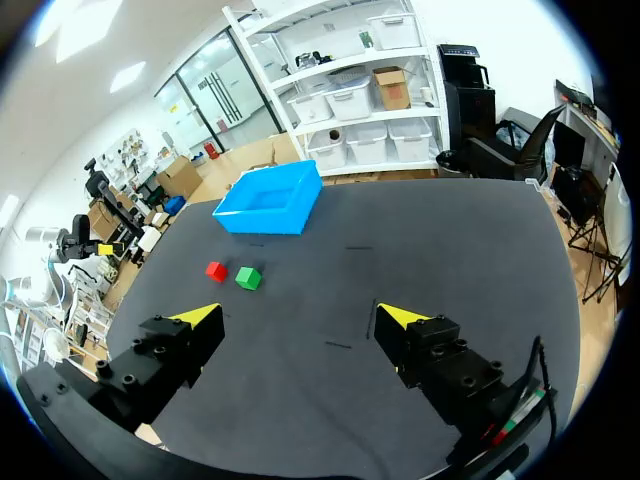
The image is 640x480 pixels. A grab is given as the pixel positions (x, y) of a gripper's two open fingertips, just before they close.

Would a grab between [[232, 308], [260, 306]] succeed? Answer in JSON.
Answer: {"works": false, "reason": "misses"}

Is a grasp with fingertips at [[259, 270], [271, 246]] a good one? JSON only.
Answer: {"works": false, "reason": "misses"}

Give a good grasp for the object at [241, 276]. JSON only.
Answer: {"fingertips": [[244, 294], [257, 268]]}

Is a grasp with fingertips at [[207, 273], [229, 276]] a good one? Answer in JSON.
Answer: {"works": true}

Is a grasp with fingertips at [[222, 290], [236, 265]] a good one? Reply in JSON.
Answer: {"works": false, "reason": "misses"}

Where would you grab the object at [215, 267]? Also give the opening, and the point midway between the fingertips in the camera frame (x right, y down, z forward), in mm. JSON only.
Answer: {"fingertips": [[211, 283], [227, 263]], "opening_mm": 56, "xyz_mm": [-189, 86, 419]}

